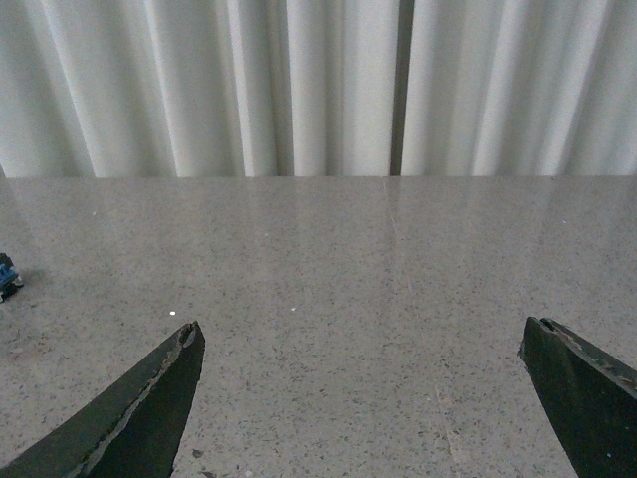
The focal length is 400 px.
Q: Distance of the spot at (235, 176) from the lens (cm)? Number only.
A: 71.5
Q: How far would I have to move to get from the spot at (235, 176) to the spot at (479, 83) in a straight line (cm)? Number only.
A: 43.1
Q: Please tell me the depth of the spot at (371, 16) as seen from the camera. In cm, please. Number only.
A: 54.9
